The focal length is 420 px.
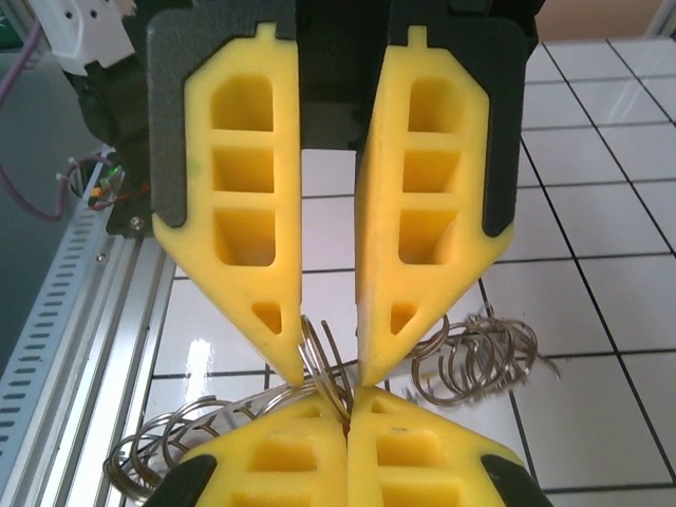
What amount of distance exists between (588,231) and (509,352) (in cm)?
17.4

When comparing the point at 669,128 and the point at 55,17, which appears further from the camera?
the point at 669,128

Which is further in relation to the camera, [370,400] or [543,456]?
[543,456]

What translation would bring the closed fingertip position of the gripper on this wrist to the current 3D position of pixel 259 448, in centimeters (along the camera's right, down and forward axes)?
(-1.5, -0.3, -2.4)

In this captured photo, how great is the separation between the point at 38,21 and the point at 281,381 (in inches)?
14.23

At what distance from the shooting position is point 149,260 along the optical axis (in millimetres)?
425

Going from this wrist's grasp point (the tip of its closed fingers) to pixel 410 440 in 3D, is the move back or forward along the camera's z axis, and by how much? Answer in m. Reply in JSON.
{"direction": "back", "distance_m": 0.022}

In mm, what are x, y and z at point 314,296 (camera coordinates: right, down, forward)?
(-22, 36, 394)

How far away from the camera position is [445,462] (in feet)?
0.212

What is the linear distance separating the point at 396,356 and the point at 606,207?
1.544 feet

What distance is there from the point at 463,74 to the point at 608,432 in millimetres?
349

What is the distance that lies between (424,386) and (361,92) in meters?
0.283

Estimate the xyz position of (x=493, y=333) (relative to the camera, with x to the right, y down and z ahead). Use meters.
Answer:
(0.137, 0.066, 0.366)

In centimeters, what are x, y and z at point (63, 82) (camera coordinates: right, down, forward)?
(-40.6, -26.0, 61.3)

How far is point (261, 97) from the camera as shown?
0.256 ft

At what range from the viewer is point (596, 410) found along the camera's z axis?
1.075 ft

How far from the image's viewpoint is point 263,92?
7.7 cm

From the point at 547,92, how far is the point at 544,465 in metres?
0.484

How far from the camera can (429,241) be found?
0.282 ft

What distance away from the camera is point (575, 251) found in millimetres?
416

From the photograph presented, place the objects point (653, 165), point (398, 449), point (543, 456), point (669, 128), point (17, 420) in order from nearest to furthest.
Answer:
1. point (398, 449)
2. point (543, 456)
3. point (17, 420)
4. point (653, 165)
5. point (669, 128)

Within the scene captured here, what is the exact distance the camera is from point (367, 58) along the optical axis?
0.101 metres

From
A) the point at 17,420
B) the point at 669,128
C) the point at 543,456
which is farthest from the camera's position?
the point at 669,128

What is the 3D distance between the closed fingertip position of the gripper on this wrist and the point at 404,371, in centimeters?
27.0

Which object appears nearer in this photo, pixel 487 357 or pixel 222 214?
pixel 222 214

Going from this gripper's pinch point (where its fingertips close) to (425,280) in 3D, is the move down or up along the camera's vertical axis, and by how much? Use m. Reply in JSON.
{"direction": "up", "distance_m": 0.030}

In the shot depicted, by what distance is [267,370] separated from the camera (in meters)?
0.354
